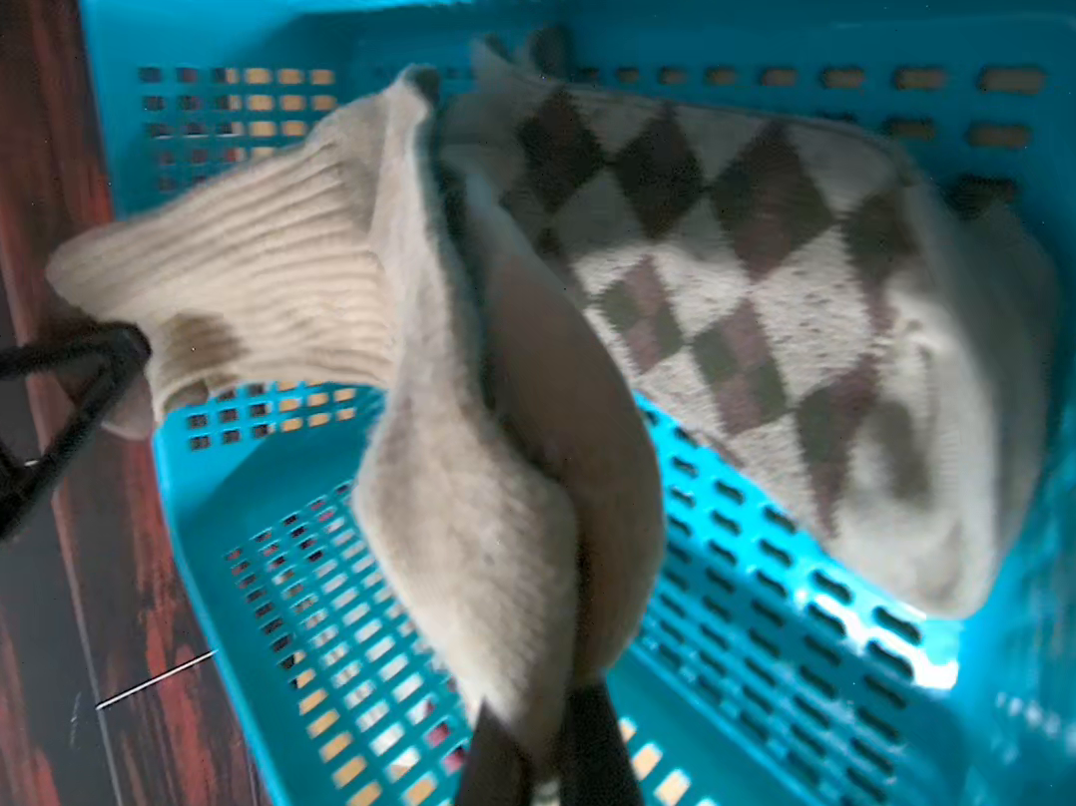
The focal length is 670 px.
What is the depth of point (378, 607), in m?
0.253
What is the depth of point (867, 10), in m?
0.127
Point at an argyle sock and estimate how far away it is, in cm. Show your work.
Pixel: (745, 258)
Edges: (574, 85), (1038, 482)
Size in pixels = √((1038 − 574)² + (482 − 85)²) = 611 px
Physical size ≈ 12.0 cm
Distance from the camera = focal length × physical size ÷ size in pixels = 670 × 12.0 ÷ 611 = 13.2 cm
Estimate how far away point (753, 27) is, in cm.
14.6
